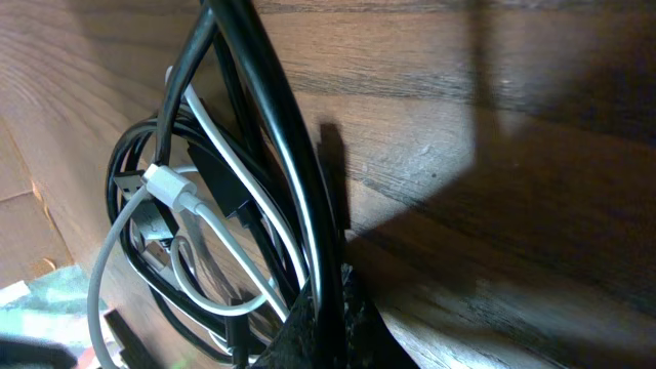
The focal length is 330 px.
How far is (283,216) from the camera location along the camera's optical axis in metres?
0.098

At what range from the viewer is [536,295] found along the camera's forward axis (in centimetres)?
6.1

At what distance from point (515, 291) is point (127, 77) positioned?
172 mm

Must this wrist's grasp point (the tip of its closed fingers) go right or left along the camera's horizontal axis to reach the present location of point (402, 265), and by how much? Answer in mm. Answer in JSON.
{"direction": "right", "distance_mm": 19}

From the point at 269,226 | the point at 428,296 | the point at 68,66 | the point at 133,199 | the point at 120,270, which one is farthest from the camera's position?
the point at 120,270

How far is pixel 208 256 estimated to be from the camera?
6.79 inches

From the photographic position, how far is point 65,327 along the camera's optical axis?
0.895 m

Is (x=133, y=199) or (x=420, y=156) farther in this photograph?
(x=133, y=199)

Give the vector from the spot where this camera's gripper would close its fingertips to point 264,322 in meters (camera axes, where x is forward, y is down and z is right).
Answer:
(0.057, 0.029, -0.027)

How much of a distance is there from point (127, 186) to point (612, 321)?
16.9cm

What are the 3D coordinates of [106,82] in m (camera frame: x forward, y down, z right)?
(0.175, -0.054, -0.116)

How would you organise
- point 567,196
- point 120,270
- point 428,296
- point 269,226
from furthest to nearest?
point 120,270, point 269,226, point 428,296, point 567,196

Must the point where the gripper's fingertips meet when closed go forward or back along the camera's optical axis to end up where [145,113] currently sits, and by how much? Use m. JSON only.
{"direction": "forward", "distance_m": 0.061}

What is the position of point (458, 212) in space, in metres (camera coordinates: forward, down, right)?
(0.065, 0.006, 0.026)

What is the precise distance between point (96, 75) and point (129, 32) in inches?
2.60

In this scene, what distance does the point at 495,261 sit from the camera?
64 mm

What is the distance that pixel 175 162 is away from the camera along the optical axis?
146 millimetres

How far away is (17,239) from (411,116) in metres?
1.025

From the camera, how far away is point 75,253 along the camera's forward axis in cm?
73.9

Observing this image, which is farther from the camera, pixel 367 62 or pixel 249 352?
pixel 249 352

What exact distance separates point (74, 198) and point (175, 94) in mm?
429

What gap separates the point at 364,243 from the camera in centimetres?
8.7

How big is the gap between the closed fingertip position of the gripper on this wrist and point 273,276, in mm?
24

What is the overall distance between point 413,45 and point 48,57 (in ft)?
0.945

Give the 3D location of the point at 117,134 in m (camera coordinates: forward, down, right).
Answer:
(0.197, -0.029, -0.124)

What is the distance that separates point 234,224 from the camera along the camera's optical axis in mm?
135

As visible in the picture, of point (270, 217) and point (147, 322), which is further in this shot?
point (147, 322)
